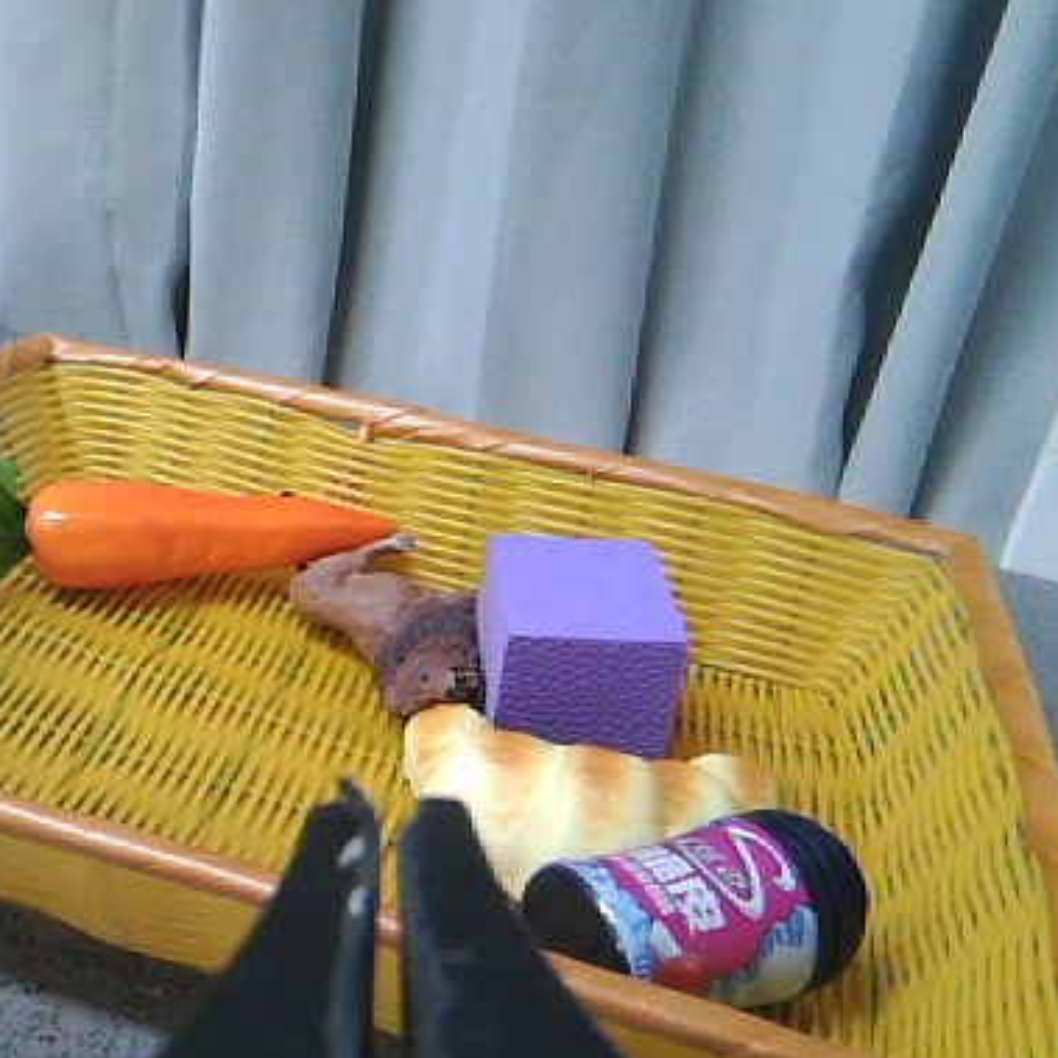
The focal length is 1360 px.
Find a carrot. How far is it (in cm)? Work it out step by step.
Location: (99, 534)
Edges: (29, 533), (389, 533)
Size in the image = 389 - 29 = 360 px
Physical size ~ 13.4 cm
Distance from the camera = focal length * physical size / size in the image = 1360 * 13.4 / 360 = 50.6 cm
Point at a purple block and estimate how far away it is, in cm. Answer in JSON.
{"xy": [582, 618], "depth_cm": 43.5}
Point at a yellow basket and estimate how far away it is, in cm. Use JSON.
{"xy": [110, 763], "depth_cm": 43.1}
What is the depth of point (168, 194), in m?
0.685
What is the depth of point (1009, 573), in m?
0.659
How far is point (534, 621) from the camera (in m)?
0.431
